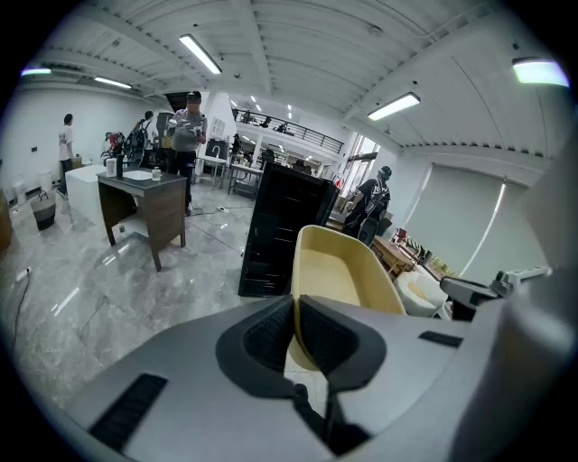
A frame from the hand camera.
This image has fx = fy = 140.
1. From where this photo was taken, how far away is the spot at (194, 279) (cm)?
Maybe 102.4 centimeters.
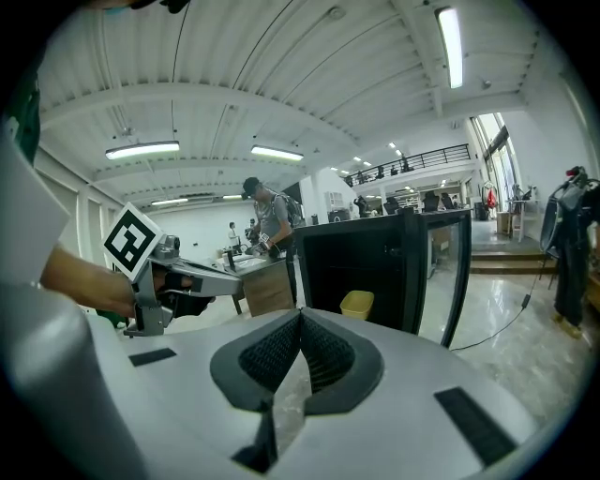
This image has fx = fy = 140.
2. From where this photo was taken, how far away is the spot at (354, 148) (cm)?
Maybe 293.9 centimeters.
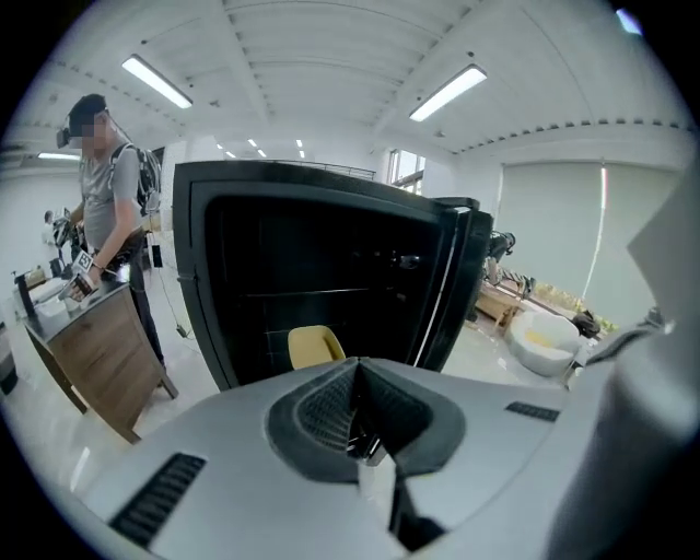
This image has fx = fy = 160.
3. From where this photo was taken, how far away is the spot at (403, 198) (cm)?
Maybe 19.0 centimeters.
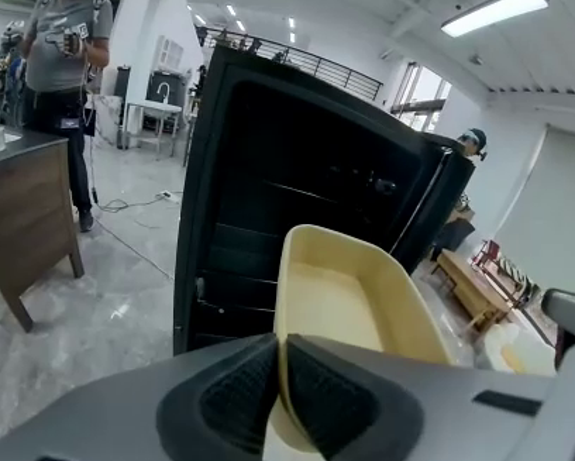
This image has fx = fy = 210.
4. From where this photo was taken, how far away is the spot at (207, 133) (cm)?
Maybe 23.8 centimeters.
